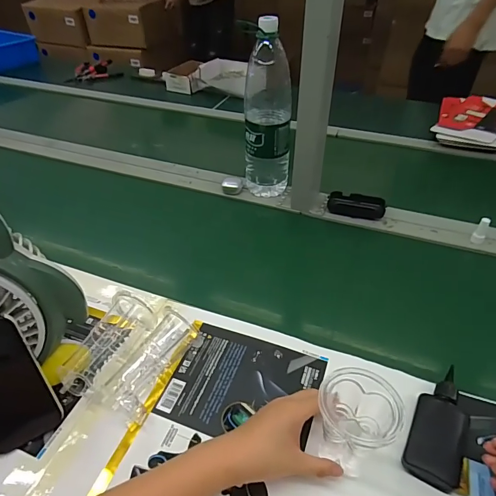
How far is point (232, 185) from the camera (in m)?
0.82
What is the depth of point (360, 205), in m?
0.77
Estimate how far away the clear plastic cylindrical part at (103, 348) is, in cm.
49.8
